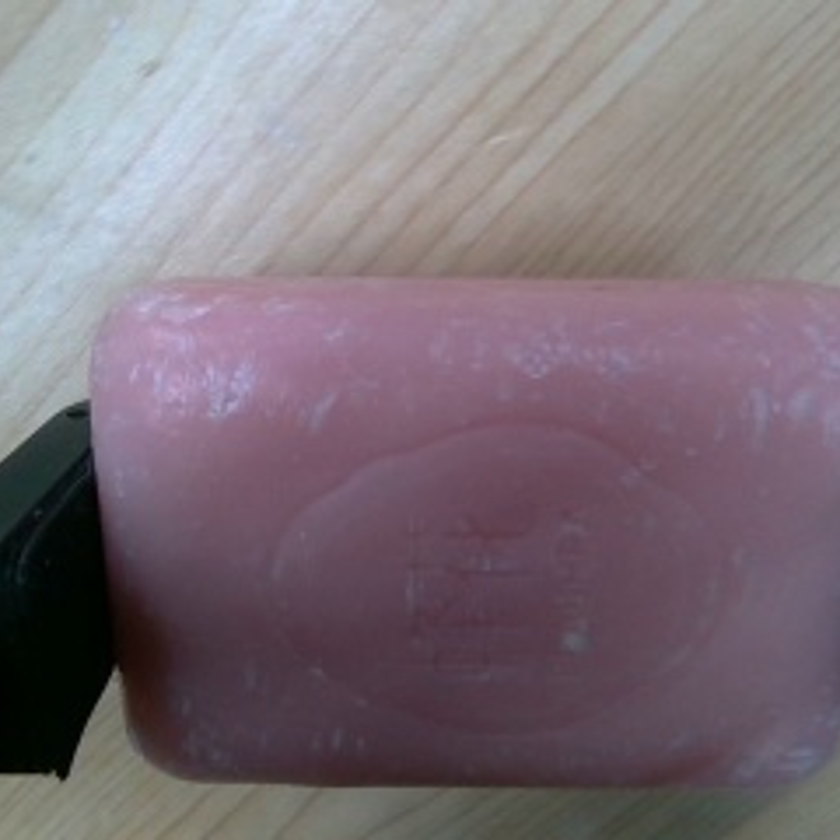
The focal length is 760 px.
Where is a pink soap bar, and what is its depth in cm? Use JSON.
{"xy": [498, 502], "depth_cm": 6.3}
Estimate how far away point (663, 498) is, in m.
0.063
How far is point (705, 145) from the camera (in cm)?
9.8
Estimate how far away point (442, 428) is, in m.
0.061
